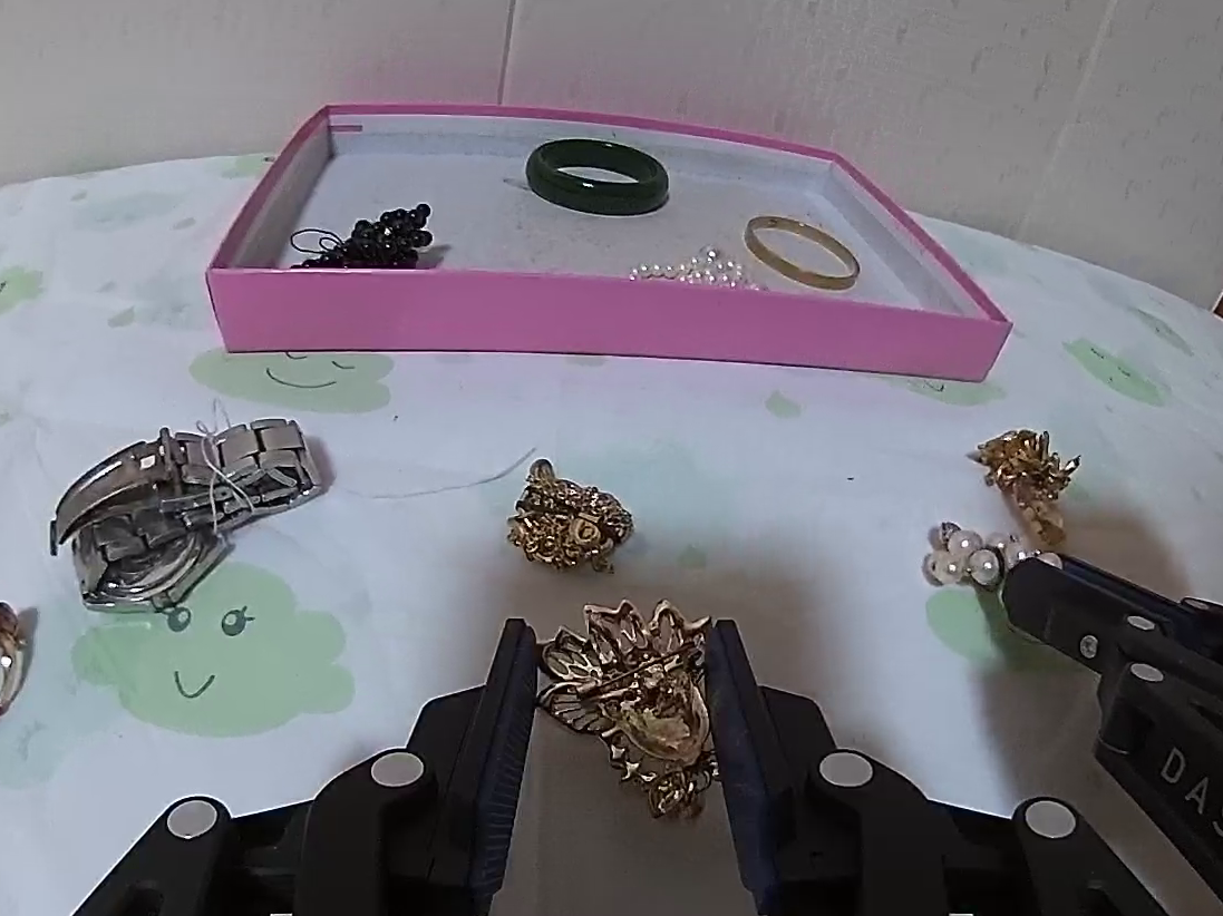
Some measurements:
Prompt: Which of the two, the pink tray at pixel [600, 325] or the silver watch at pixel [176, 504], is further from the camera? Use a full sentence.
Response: Between the pink tray at pixel [600, 325] and the silver watch at pixel [176, 504], the greater distance from the camera belongs to the pink tray.

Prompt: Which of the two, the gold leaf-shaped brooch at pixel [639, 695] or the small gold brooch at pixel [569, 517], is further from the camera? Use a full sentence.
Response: Between the gold leaf-shaped brooch at pixel [639, 695] and the small gold brooch at pixel [569, 517], the greater distance from the camera belongs to the small gold brooch.

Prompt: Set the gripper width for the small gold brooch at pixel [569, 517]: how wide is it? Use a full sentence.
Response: The true width of the small gold brooch at pixel [569, 517] is 27 millimeters.

